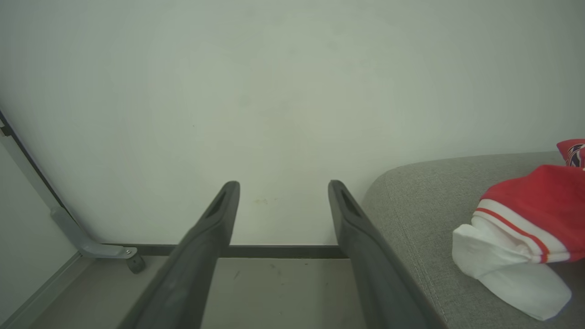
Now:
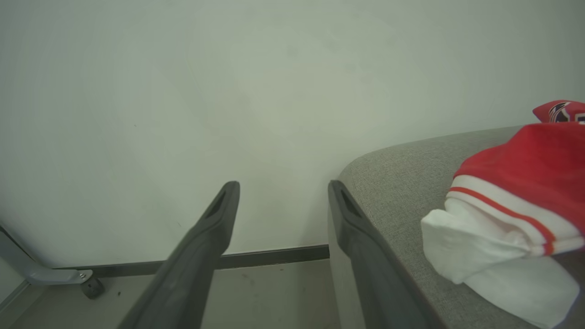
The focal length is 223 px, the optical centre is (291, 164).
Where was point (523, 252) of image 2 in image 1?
[526, 259]
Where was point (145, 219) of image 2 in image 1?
[190, 206]
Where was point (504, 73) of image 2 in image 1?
[536, 102]
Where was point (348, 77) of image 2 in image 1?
[388, 97]
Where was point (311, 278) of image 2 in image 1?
[334, 274]
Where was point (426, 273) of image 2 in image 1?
[450, 273]
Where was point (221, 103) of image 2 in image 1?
[271, 113]
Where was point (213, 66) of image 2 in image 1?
[268, 81]
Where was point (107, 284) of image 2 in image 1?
[148, 261]
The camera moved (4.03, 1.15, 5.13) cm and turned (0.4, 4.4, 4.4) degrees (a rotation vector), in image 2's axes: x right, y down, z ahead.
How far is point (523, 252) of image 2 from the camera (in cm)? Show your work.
Match in image 1: (526, 259)
Lens distortion: too large to triangulate
Estimated depth: about 9.4 cm
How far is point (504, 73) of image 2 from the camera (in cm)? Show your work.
Match in image 1: (536, 102)
Lens distortion: too large to triangulate
Estimated depth: about 34.0 cm
